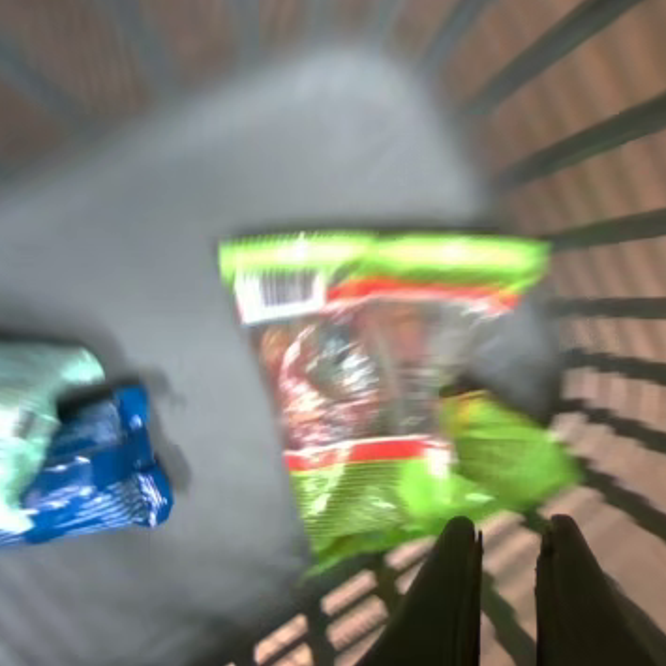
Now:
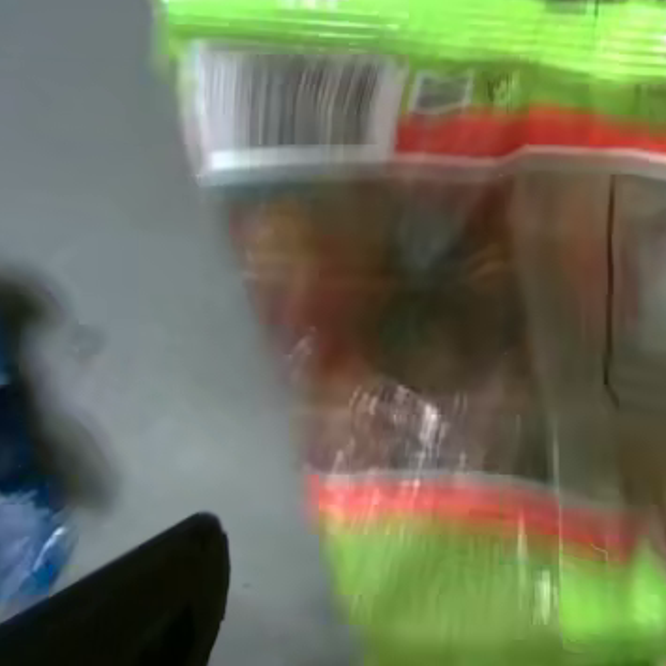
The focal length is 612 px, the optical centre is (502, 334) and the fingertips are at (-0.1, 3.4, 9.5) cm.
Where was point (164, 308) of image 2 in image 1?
[215, 383]
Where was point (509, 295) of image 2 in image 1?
[370, 356]
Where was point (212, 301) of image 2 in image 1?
[238, 378]
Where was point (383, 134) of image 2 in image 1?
[319, 296]
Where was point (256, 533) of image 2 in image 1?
[259, 496]
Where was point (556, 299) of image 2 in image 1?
[389, 358]
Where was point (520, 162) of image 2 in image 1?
[369, 301]
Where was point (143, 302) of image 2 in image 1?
[206, 381]
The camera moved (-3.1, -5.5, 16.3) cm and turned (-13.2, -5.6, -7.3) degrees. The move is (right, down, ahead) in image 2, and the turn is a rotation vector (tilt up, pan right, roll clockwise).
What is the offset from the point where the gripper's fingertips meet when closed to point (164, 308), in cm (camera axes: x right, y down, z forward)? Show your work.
Same point in image 1: (215, 383)
Lens distortion: small
Without the rotation = (215, 383) rotated by (13.2, 5.6, 7.3) degrees = (287, 210)
Parallax in x = 287 - 164 = 123 px
Pixels from centre = 287 - 502 = -215 px
Depth = (focal length * move right - pixels from centre * move ahead) / parallax = (612 * (-3.1) - (-215) * 16.3) / 123 = (-1897.2 - (-3504.5)) / 123 = 1607.3 / 123 = 13.1 cm
Right of the camera = (x - centre x) * depth / focal length = (164 - 502) * 13.1 / 612 = -7.2 cm
Down from the camera = (y - centre y) * depth / focal length = (308 - 334) * 13.1 / 612 = -0.6 cm
Offset = (right, down, depth) - fingertips = (-7.2, -0.6, 13.1) - (-0.1, 3.4, 9.5) = (-7.1, -4.0, 3.6) cm
Between the fingers? no
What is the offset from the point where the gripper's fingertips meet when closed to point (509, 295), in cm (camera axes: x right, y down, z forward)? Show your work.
Same point in image 1: (370, 356)
Lens distortion: small
Without the rotation = (370, 356) rotated by (13.2, 5.6, 7.3) degrees = (437, 201)
Parallax in y = 201 - 295 = -94 px
Pixels from centre = 201 - 334 = -133 px
Depth = (focal length * move down - pixels from centre * move ahead) / parallax = (612 * (-5.5) - (-133) * 16.3) / (-94) = (-3366 - (-2167.9)) / (-94) = -1198.1 / (-94) = 12.7 cm
Right of the camera = (x - centre x) * depth / focal length = (509 - 502) * 12.7 / 612 = 0.1 cm
Down from the camera = (y - centre y) * depth / focal length = (295 - 334) * 12.7 / 612 = -0.8 cm
Offset = (right, down, depth) - fingertips = (0.1, -0.8, 12.7) - (-0.1, 3.4, 9.5) = (0.2, -4.2, 3.2) cm
Between the fingers? no
